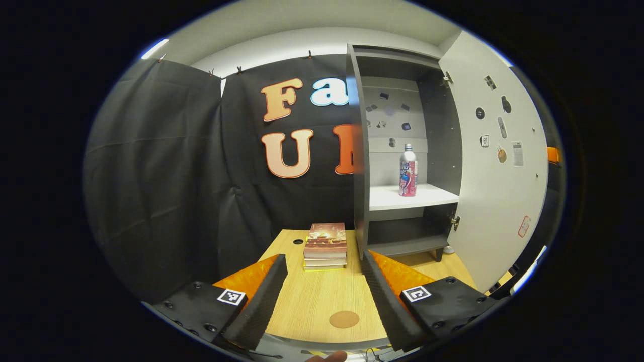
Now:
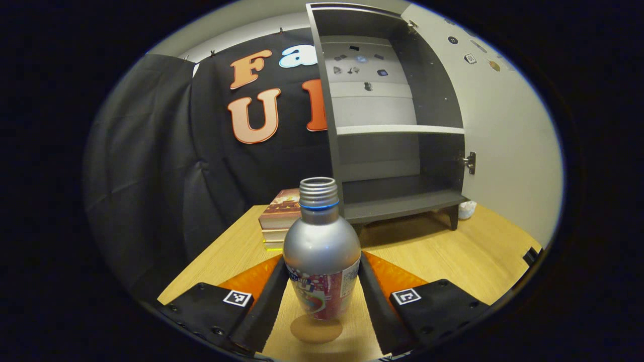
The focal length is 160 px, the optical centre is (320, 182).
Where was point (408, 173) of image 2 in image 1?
[414, 216]
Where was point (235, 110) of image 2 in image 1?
[269, 144]
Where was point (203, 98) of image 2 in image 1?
[235, 125]
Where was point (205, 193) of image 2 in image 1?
[237, 216]
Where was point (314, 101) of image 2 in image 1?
[343, 147]
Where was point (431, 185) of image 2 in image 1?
[427, 231]
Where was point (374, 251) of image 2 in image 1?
hidden
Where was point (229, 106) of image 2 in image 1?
[263, 139]
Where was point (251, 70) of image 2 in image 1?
[284, 102]
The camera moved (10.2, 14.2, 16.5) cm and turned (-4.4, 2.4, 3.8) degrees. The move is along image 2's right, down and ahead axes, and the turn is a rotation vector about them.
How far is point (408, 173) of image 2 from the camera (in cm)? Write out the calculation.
In image 1: (414, 216)
Lens distortion: too large to triangulate
Depth ~ 52.1 cm
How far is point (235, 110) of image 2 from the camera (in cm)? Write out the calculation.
In image 1: (269, 144)
Lens distortion: too large to triangulate
Depth ~ 71.5 cm
